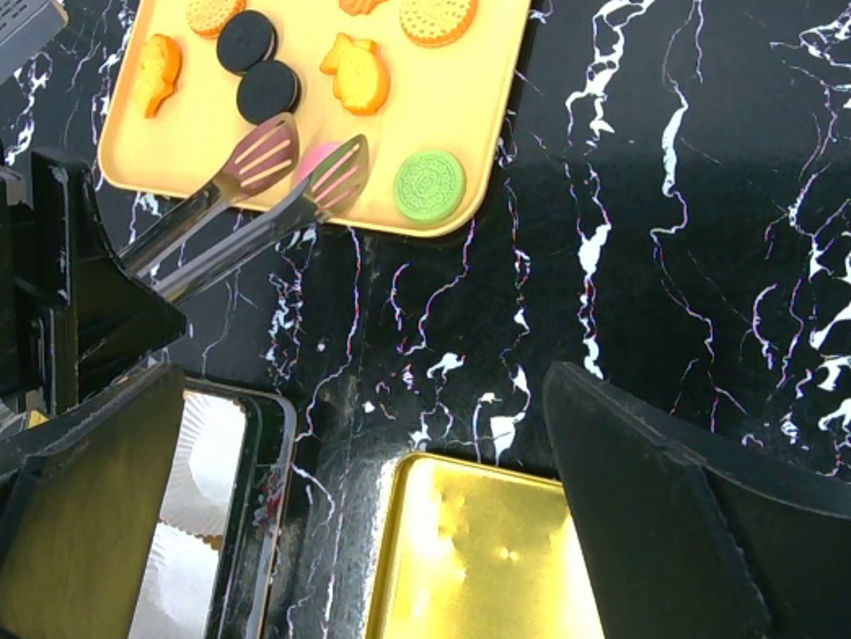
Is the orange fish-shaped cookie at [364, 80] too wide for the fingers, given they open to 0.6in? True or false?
true

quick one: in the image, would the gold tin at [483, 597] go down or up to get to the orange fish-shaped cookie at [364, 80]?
up

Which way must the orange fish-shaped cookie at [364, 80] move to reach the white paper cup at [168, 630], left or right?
left

